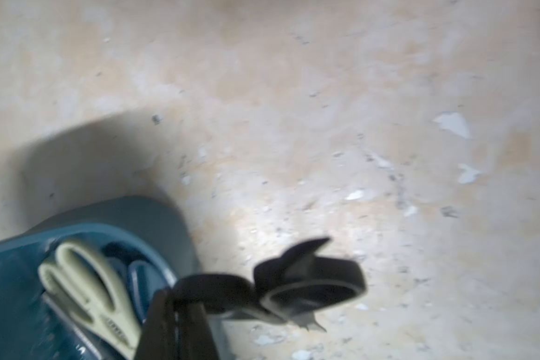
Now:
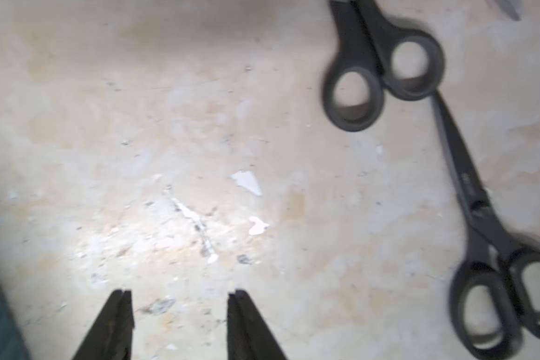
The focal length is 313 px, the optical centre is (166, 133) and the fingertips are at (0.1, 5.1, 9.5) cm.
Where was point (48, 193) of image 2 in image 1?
[235, 149]
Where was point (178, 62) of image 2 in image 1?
[372, 5]
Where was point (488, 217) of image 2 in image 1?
out of view
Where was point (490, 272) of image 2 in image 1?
out of view
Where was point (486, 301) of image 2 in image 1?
out of view
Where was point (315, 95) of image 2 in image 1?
out of view
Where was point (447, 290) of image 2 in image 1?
out of view
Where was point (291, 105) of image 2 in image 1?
[512, 32]
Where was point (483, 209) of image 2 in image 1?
out of view
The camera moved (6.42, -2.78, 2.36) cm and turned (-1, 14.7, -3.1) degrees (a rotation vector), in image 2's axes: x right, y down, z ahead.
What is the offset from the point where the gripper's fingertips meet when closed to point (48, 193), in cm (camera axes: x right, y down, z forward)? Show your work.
In image 1: (235, 149)
Lens distortion: small
Without the rotation = (235, 149) rotated by (1, -14.7, 3.1) degrees = (153, 145)
Disparity in x = 153 - 48 = 105 px
Pixels from centre = 153 - 166 = -13 px
Depth = (focal length · move right - pixels from centre · move ahead) / disparity = (313 · 6.42 - (-13) · 2.36) / 105 = (2009.46 - (-30.68)) / 105 = 2040.14 / 105 = 19.4 cm
Right of the camera ≈ -7.3 cm
Down from the camera ≈ 3.5 cm
Offset = (right, down, depth) - fingertips = (-7.3, 3.5, 19.4) - (0.1, 5.1, 9.5) = (-7.4, -1.6, 9.9) cm
If I closed now, would that point be between the fingertips? no
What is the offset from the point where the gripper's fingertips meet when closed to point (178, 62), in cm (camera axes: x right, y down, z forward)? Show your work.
In image 1: (372, 5)
Lens distortion: small
Without the rotation = (372, 5) rotated by (1, -14.7, 3.1) degrees = (278, 23)
Disparity in x = 278 - 178 = 100 px
Pixels from centre = 278 - 166 = 112 px
Depth = (focal length · move right - pixels from centre · move ahead) / disparity = (313 · 6.42 - 112 · 2.36) / 100 = (2009.46 - 264.32) / 100 = 1745.14 / 100 = 17.5 cm
Right of the camera ≈ 0.7 cm
Down from the camera ≈ -3.6 cm
Offset = (right, down, depth) - fingertips = (0.7, -3.6, 17.5) - (0.1, 5.1, 9.5) = (0.6, -8.7, 8.0) cm
If I closed now, would that point be between the fingertips? no
